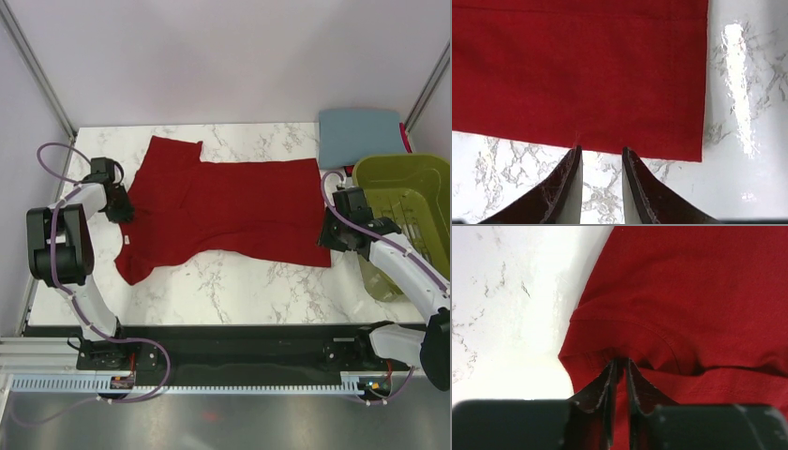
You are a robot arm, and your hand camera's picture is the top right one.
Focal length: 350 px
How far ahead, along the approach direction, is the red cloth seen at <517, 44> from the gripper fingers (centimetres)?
9.8 centimetres.

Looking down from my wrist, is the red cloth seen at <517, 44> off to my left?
Yes.

